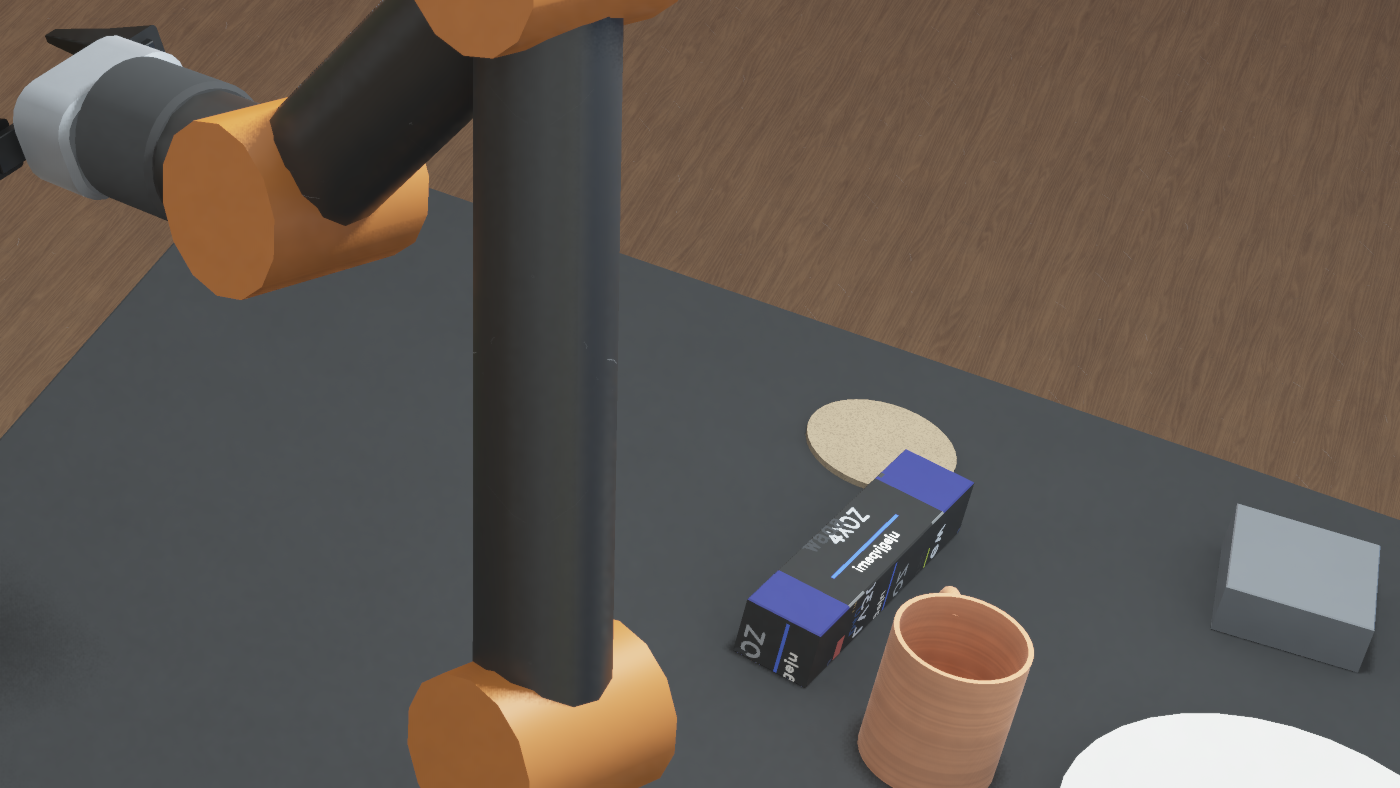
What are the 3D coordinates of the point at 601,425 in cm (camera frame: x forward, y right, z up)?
(164.3, -4.5, -1.4)

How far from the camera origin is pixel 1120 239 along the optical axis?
4.33m

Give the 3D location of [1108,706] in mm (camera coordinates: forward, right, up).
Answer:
(2053, 231, -177)

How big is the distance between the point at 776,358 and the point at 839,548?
0.823ft

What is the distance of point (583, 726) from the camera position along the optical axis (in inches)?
66.42

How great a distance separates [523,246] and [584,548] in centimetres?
15.1

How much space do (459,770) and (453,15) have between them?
14.43 inches

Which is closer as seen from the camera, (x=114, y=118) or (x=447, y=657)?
(x=114, y=118)

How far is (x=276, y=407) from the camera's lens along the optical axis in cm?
212.0

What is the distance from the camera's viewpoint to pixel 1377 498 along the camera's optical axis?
3.98 metres

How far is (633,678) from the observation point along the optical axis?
1713 millimetres

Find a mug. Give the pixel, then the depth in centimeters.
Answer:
(945,693), 191.0 centimeters

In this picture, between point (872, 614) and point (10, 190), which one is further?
point (10, 190)

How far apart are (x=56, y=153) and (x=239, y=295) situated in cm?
16.3

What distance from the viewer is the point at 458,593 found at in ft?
6.59

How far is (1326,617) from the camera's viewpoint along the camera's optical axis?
6.945 ft

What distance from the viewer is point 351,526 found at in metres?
2.04
